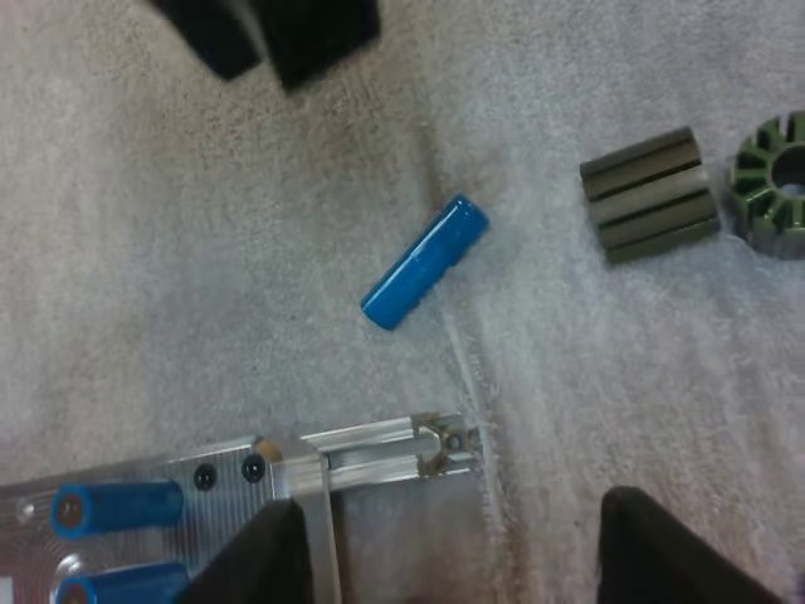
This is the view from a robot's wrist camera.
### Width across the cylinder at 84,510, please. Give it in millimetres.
16 mm

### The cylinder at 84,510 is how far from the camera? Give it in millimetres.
255 mm

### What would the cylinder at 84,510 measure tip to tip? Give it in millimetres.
48 mm

